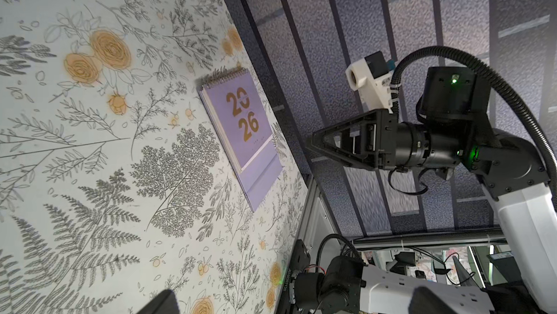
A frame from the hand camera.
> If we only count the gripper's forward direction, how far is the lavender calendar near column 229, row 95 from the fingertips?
349 mm
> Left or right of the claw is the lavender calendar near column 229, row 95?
left
